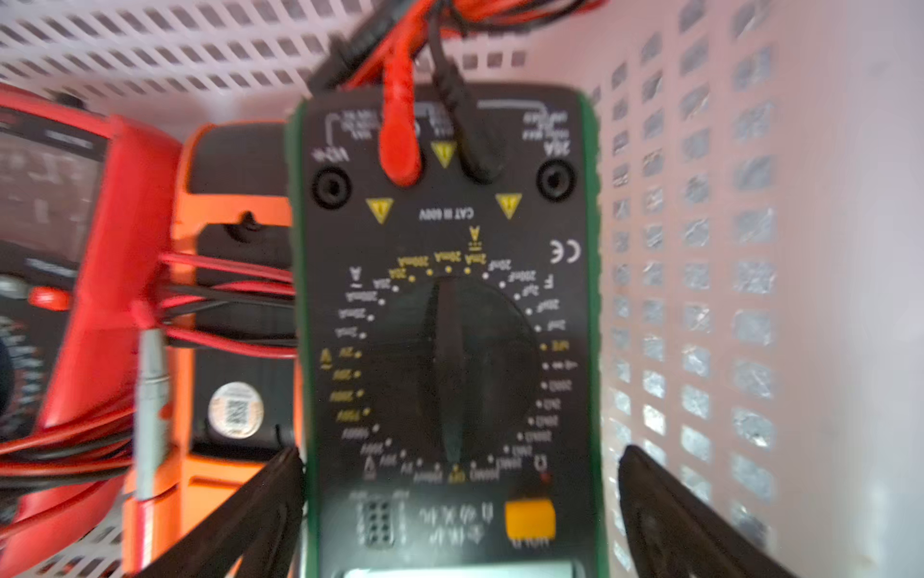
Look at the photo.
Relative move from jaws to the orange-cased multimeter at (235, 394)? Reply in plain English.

It's 8 cm left, 0 cm up and 3 cm forward.

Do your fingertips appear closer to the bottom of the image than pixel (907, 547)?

No.

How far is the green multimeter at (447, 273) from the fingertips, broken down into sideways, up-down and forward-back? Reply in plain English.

The fingertips need to go 0 cm left, 5 cm up and 1 cm forward.

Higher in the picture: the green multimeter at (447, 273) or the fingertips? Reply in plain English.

In the picture, the green multimeter at (447, 273) appears higher than the fingertips.

